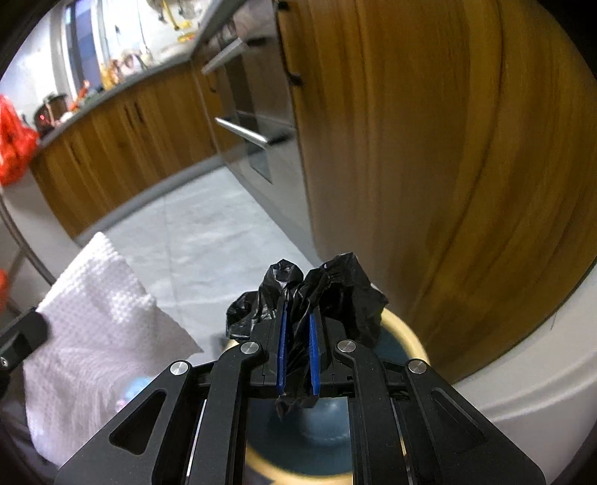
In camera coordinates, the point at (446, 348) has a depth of 26.3 cm.
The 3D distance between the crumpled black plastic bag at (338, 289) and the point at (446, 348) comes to 27.4 cm.
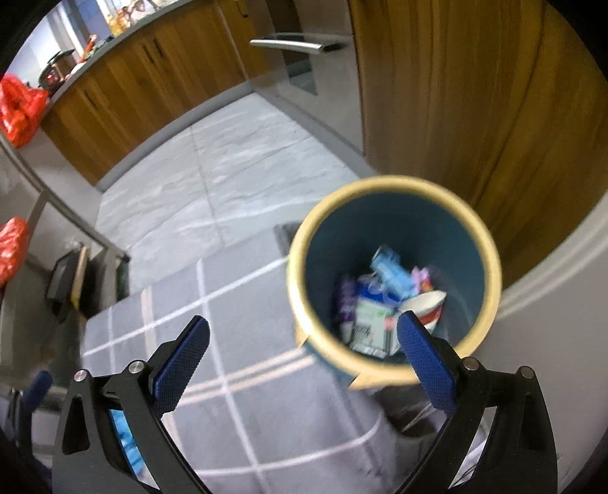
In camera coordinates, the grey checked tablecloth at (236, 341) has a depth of 27.4 cm.
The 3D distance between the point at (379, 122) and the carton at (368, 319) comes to 37.9 cm.
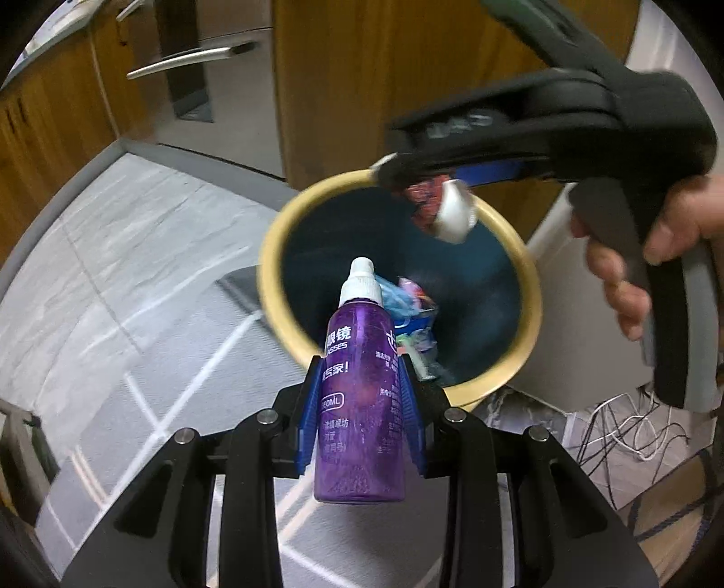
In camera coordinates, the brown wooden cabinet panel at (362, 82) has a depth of 28.4 cm.
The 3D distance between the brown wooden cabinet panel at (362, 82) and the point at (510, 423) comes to 58.6 cm.
